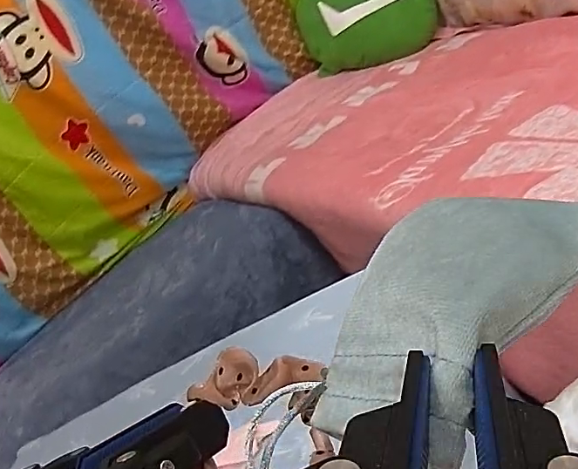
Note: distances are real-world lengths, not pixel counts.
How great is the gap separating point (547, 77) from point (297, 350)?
1.774 feet

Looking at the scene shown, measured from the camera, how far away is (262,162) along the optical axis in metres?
1.021

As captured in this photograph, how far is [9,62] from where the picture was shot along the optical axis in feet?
3.165

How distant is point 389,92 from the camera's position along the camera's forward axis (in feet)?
3.239

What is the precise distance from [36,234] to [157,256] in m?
0.278

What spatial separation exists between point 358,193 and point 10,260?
2.566ft

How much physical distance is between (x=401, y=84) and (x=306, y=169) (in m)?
0.295

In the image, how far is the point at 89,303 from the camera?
1.106 m

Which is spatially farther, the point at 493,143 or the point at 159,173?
the point at 159,173

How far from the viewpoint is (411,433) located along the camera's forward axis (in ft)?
0.295

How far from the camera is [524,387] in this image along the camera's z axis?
21.78 inches

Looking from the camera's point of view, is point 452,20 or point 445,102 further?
point 452,20

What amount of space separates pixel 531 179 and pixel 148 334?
2.078ft

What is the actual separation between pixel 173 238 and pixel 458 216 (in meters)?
1.045

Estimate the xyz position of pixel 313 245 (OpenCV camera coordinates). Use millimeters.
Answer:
(43, 19, 965)

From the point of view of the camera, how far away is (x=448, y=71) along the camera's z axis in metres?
0.960

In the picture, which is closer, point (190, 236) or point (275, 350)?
point (275, 350)

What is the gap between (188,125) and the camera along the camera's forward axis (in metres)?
1.229

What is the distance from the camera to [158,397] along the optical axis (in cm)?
64.2

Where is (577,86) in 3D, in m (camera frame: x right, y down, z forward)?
(0.385, -0.209, 0.645)

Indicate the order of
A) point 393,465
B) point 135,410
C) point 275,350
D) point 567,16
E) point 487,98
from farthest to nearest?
point 567,16 > point 487,98 > point 135,410 > point 275,350 > point 393,465

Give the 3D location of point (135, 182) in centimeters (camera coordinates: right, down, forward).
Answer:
(-35.2, -11.3, 118.5)

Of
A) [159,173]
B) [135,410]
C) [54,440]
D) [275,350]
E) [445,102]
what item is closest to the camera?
[275,350]
